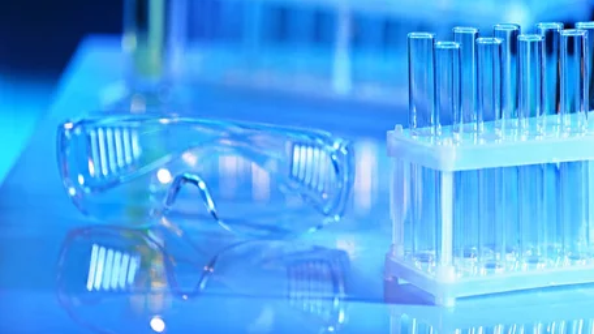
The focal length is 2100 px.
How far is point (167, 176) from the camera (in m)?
1.207
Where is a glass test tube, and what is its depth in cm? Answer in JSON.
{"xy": [466, 179], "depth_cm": 106.7}
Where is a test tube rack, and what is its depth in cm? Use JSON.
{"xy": [521, 175], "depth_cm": 108.0}
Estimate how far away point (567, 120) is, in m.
1.104
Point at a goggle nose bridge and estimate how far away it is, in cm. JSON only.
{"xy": [198, 185], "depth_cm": 119.2}
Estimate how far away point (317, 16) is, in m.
1.716
